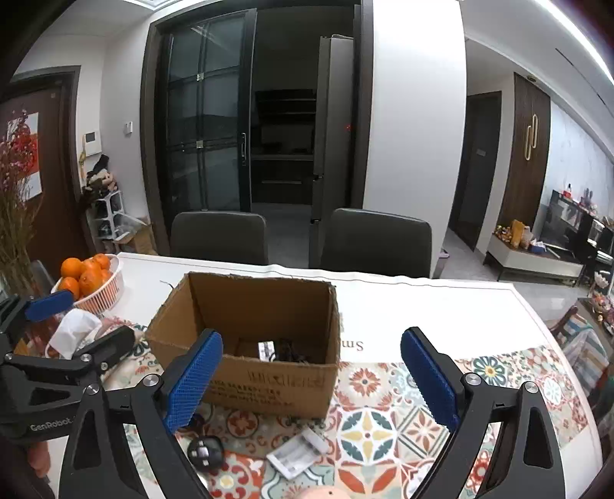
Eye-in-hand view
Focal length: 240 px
Question: Which is further off, the white battery holder at x=297, y=453 or the round black plug at x=205, y=453?
Answer: white battery holder

Question: Report the depth value at the surface at x=406, y=439. Use centimeters. Digits only.
Answer: 25.6

Question: What is the depth value of the white plug adapter at x=266, y=350 (centimeters)? Digits only.
Answer: 33.5

Question: is the surface at x=350, y=425 further away than 40 cm from cam
(yes/no)
Answer: no

Question: Along the optical axis, what's the offset from the open cardboard box at x=269, y=388 to the surface at x=476, y=210 (centimeters)? Digits only.
Answer: 221.5

